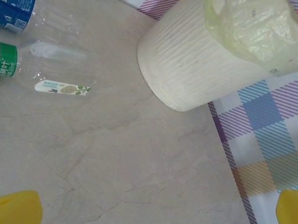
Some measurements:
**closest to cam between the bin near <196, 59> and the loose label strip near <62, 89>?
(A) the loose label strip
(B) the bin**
A

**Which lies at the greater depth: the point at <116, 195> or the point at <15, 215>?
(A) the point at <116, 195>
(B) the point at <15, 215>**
A

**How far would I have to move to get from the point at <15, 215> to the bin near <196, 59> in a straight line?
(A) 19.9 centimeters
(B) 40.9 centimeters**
B

